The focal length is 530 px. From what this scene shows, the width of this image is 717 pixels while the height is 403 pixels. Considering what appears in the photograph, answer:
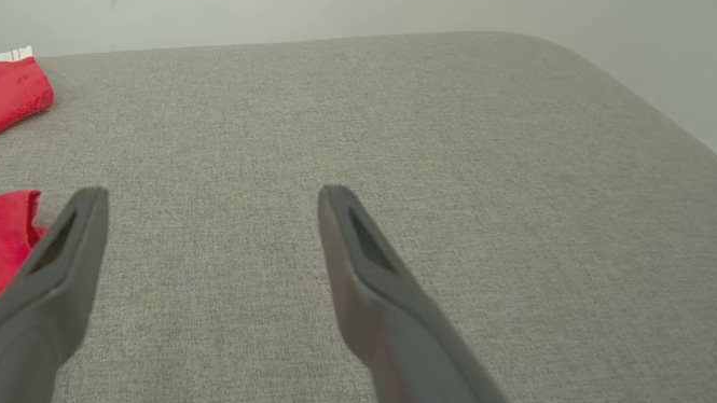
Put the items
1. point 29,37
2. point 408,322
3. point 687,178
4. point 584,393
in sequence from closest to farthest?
1. point 408,322
2. point 584,393
3. point 687,178
4. point 29,37

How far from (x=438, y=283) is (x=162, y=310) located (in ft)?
0.39

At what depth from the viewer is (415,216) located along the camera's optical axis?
277 millimetres

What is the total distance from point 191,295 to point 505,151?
8.03 inches

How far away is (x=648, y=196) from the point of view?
0.32 metres

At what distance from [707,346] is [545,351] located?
68mm

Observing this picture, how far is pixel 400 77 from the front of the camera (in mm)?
399

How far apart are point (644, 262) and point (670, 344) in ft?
0.15

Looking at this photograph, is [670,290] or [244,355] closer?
[244,355]

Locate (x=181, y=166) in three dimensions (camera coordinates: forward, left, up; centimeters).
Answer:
(27.9, 9.6, 1.8)

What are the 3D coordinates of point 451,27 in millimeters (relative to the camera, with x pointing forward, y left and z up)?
(642, -106, 204)

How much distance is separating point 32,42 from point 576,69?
54.3 centimetres

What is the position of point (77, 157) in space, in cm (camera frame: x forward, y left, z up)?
(27.3, 15.7, 2.3)

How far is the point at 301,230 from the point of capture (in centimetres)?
25.7

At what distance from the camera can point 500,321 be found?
0.788ft

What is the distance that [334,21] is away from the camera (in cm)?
60.1

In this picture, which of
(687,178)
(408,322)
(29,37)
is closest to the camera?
(408,322)

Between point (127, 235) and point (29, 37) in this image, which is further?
point (29, 37)

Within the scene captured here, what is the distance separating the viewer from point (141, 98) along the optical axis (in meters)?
0.33

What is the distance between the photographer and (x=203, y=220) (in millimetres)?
251

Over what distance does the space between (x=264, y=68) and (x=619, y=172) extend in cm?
23.6

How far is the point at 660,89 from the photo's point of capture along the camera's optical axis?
77.2 centimetres

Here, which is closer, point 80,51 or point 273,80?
point 273,80
